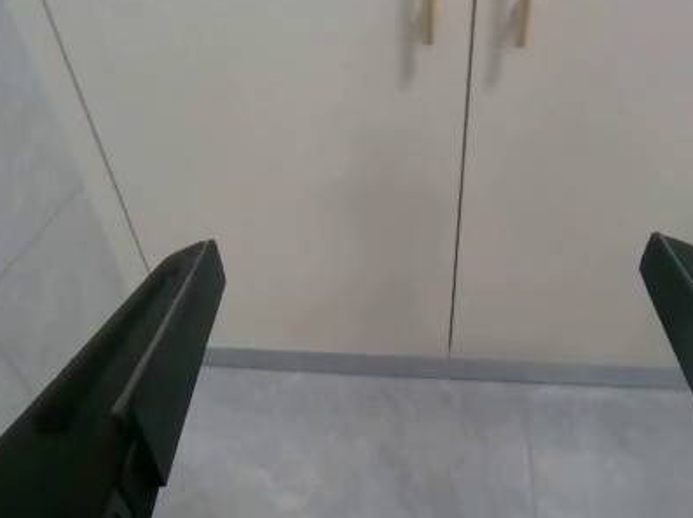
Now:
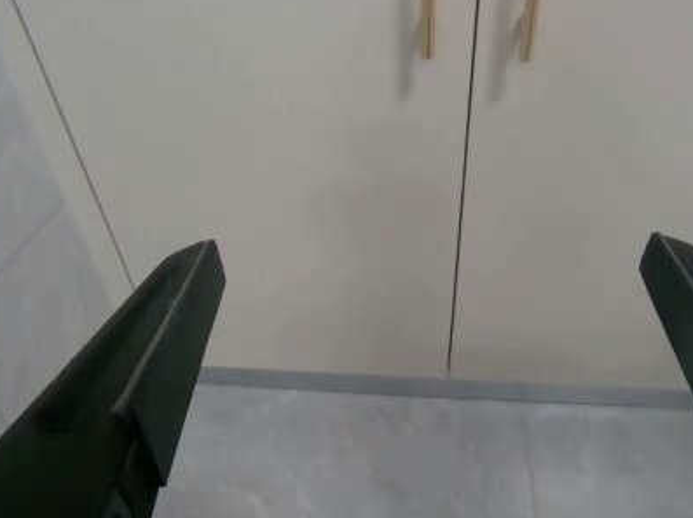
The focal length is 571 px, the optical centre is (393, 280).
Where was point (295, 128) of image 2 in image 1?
[304, 113]
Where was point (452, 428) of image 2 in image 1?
[454, 408]
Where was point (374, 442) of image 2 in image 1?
[378, 421]
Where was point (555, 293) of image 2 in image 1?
[551, 273]
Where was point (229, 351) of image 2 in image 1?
[237, 334]
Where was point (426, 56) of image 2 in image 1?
[427, 42]
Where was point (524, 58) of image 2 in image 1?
[519, 43]
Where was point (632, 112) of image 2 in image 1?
[622, 96]
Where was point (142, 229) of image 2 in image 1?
[157, 212]
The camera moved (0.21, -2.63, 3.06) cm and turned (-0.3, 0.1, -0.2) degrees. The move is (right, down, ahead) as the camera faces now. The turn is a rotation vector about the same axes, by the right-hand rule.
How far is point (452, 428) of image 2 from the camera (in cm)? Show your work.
In image 1: (454, 408)
Lens distortion: small
Without the rotation = (454, 408) rotated by (0.3, -0.1, 0.2) degrees = (452, 405)
Parallax in y = 405 - 428 = -23 px
Pixels from centre = 405 - 280 = 125 px
Depth = (focal length · move down - pixels from centre · move ahead) / parallax = (571 · (-2.63) - 125 · 3.06) / (-23) = (-1501.73 - 382.5) / (-23) = -1884.23 / (-23) = 81.9 cm
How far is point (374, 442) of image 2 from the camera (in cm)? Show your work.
In image 1: (378, 421)
Lens distortion: small
Without the rotation = (378, 421) rotated by (0.3, -0.1, 0.2) degrees = (377, 418)
Parallax in y = 418 - 442 = -24 px
Pixels from centre = 418 - 280 = 138 px
Depth = (focal length · move down - pixels from centre · move ahead) / parallax = (571 · (-2.63) - 138 · 3.06) / (-24) = (-1501.73 - 422.28) / (-24) = -1924.01 / (-24) = 80.2 cm
